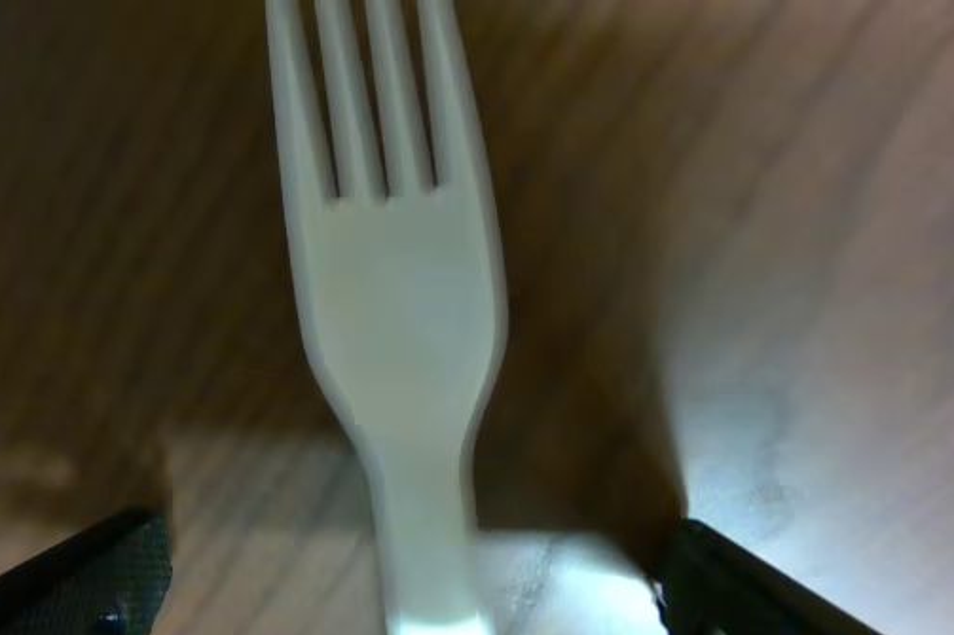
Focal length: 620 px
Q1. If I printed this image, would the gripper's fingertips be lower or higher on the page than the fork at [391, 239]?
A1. lower

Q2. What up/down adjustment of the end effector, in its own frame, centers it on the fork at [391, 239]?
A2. 4.9cm up

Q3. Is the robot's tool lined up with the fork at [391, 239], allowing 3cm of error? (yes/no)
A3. no

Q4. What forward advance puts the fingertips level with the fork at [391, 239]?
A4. ~0.7cm

